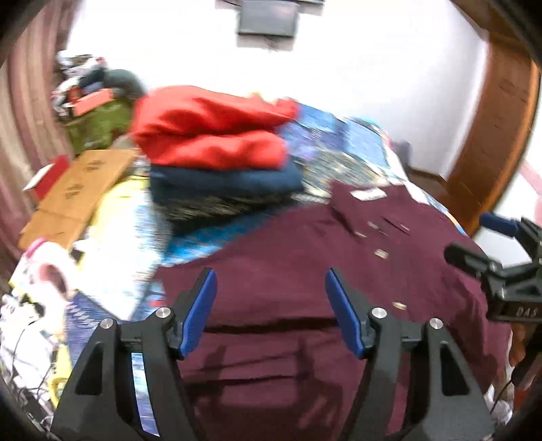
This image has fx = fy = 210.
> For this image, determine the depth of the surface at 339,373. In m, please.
0.146 m
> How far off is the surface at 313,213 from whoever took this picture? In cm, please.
34.4 cm
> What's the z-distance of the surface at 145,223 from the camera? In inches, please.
13.5 in
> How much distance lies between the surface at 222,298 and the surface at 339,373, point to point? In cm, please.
16.6 cm
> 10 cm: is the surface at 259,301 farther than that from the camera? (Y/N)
Y
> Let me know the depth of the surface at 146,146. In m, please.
0.213 m
